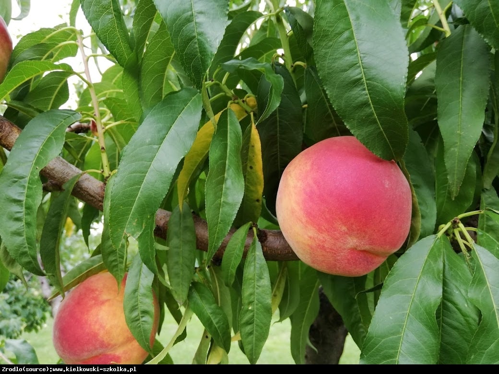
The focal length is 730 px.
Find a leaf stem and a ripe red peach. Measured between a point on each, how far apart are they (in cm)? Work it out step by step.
Leaf stem: at (96, 112), depth ≈ 52.3 cm
Ripe red peach: at (343, 207), depth ≈ 42.4 cm
Difference across the image ≈ 17.8 cm
Depth difference = 52.3 − 42.4 = 9.9 cm
Total distance = √(difference across the image² + depth difference²) = √(17.8² + 9.9²) = 20.4 cm
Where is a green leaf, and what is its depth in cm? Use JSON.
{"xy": [460, 98], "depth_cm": 42.6}
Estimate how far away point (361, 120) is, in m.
0.39
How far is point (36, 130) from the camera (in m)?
0.47
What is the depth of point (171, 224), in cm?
49.1
